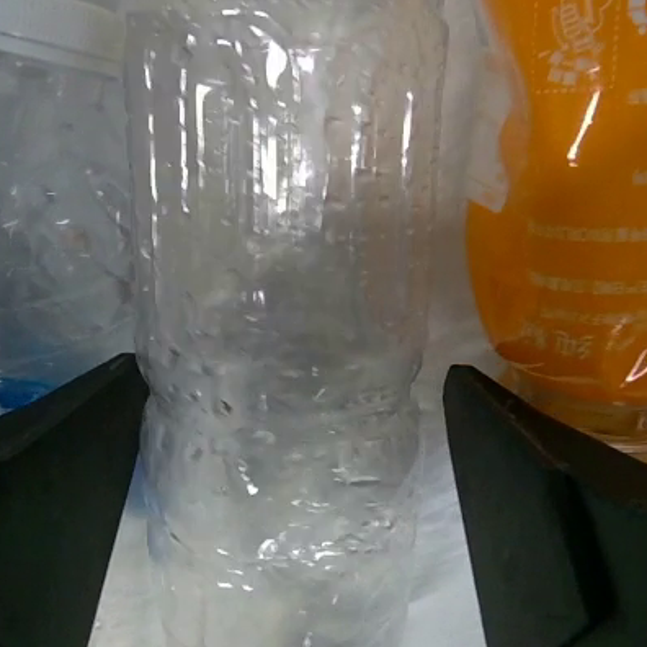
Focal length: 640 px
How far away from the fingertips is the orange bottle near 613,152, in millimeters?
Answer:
The distance separating the orange bottle near 613,152 from the fingertips is 83 millimeters.
